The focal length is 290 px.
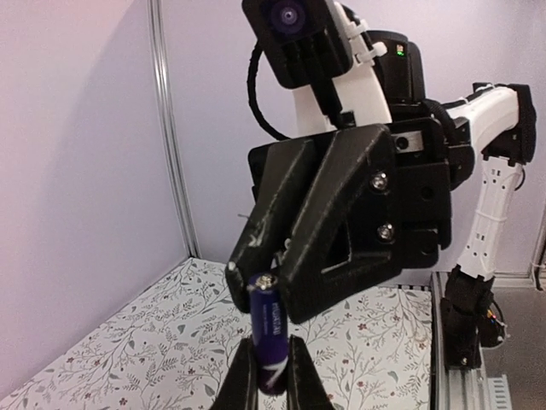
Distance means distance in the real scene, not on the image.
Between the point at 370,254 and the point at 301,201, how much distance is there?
0.120ft

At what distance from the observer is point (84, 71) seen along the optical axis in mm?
549

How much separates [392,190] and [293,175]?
3.9 cm

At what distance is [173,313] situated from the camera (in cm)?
63.2

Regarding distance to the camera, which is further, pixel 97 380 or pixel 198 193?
pixel 198 193

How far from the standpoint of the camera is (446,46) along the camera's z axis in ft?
1.570

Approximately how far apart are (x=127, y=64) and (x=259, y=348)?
81.6 centimetres

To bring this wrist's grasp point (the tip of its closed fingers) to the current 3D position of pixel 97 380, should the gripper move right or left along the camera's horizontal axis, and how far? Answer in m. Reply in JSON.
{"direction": "left", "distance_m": 0.337}

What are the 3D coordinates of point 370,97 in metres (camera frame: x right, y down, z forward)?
(0.046, -0.048, 0.124)

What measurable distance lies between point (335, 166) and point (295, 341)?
0.196ft

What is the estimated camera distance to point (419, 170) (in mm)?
113

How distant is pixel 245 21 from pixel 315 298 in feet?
2.433

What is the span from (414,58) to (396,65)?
29 millimetres

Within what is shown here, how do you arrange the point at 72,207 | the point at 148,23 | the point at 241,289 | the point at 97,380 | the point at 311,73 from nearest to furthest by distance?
the point at 241,289
the point at 311,73
the point at 97,380
the point at 72,207
the point at 148,23

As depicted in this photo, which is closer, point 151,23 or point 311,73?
point 311,73

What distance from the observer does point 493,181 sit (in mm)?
355

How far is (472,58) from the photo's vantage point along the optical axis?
463mm

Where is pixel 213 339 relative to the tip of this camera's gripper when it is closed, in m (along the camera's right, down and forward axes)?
(-0.118, 0.231, 0.451)

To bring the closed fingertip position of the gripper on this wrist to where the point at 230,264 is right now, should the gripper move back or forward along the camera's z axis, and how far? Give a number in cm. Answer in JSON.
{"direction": "back", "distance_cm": 1.8}

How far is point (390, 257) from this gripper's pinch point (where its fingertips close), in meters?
0.058

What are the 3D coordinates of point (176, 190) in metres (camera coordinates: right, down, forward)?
(-0.295, -0.036, 0.874)

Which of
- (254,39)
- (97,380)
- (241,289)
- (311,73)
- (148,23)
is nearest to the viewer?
(241,289)

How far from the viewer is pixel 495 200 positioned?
1.166ft

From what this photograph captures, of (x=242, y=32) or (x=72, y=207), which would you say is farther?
(x=242, y=32)

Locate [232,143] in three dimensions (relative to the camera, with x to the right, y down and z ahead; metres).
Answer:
(-0.103, -0.154, 0.768)

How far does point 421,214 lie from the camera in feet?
0.379

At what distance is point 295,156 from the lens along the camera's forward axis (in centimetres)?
11.2
